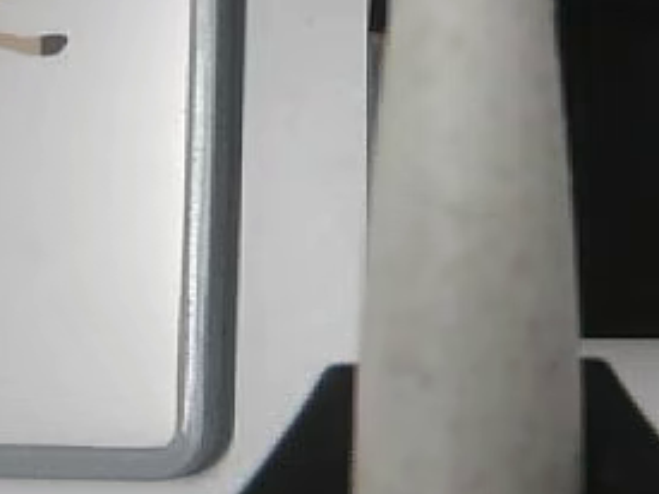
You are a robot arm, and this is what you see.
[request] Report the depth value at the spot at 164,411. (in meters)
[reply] 0.285
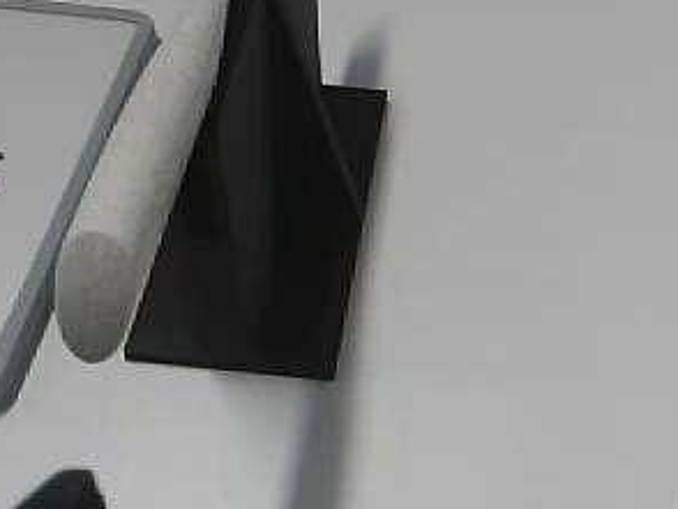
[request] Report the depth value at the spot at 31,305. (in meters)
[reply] 0.427
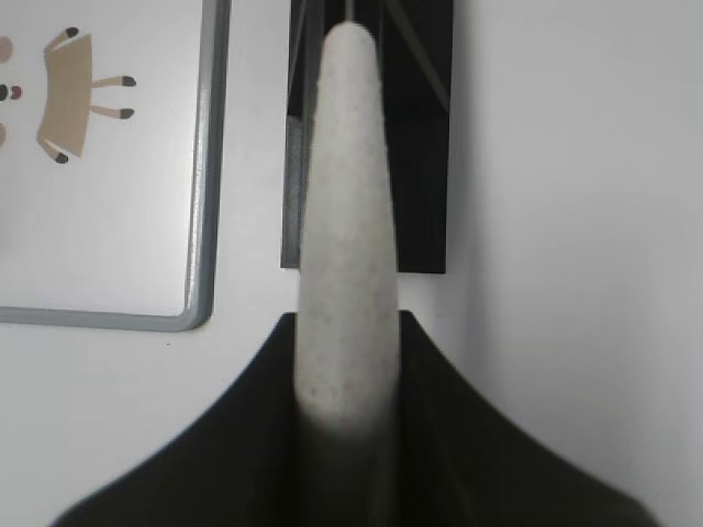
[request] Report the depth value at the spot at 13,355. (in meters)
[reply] 0.268
